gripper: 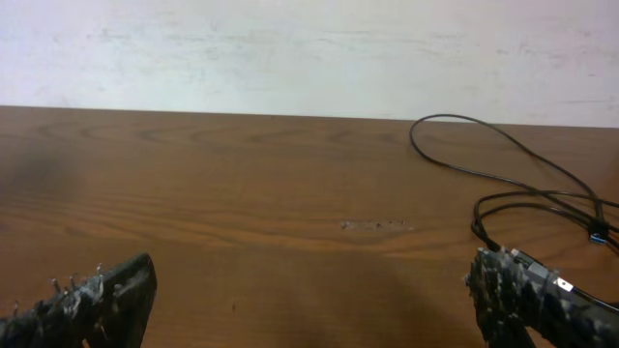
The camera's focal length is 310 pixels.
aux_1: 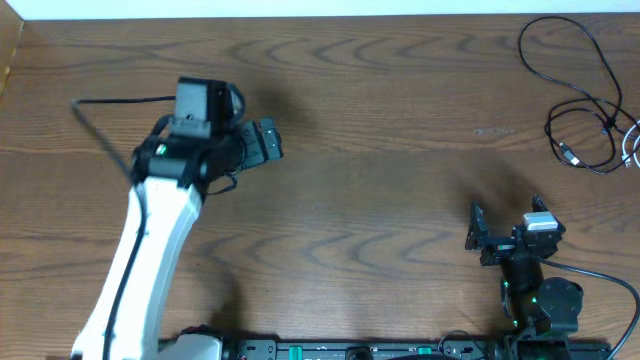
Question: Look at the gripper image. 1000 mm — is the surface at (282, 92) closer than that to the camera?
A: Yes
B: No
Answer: A: Yes

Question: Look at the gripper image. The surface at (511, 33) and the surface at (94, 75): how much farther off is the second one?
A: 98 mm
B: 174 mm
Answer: A: 98 mm

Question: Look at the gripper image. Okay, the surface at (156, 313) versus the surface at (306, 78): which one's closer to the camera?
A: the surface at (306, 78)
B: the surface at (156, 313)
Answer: B: the surface at (156, 313)

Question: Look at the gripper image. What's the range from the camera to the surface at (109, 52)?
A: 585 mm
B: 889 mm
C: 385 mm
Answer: A: 585 mm

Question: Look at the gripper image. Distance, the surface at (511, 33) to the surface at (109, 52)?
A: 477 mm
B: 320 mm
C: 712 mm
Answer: C: 712 mm

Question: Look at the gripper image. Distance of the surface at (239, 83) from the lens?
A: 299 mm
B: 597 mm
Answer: B: 597 mm

